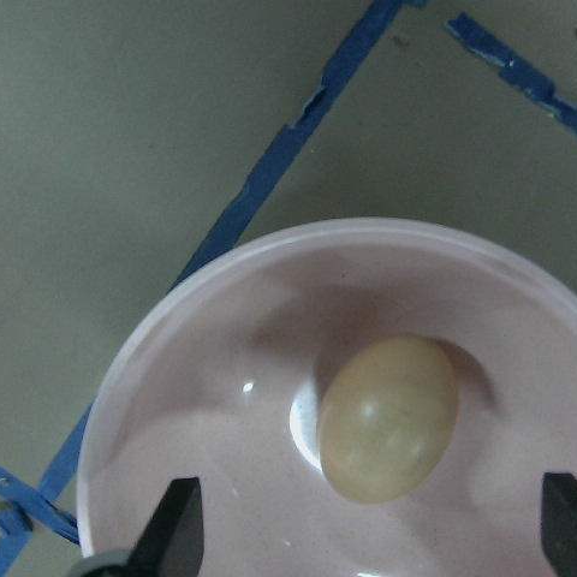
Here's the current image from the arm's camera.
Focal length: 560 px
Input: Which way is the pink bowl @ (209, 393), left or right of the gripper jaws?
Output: Left.
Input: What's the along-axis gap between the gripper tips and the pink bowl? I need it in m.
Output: Approx. 0.024 m.
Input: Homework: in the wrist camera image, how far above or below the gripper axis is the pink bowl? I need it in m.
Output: Up 0.021 m.
